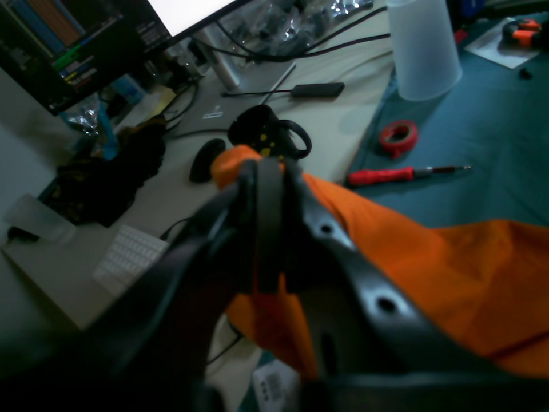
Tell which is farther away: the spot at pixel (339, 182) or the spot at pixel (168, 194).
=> That would be the spot at pixel (168, 194).
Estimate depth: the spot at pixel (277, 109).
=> Around 64.8 cm.
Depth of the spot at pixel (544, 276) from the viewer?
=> 24.9 cm, roughly.
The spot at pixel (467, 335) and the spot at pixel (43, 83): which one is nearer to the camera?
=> The nearer one is the spot at pixel (467, 335).
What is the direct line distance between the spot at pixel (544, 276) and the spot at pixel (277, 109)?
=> Around 51.8 cm, point to point.
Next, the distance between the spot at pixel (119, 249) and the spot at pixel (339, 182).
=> My estimate is 47.8 cm.
